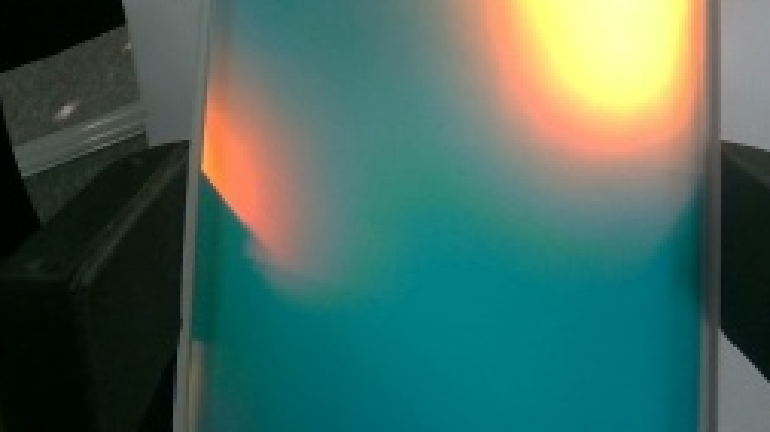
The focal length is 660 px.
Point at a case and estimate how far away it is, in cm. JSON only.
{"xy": [458, 162], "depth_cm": 8.2}
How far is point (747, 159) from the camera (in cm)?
8.2
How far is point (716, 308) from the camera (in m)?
0.082
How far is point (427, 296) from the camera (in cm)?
8.1
